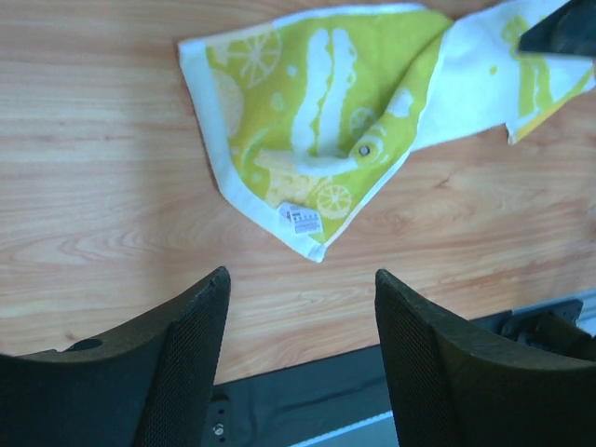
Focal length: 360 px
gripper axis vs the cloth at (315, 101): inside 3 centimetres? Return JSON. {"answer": false}
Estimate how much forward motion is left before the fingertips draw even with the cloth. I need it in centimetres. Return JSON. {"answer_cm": 20.4}
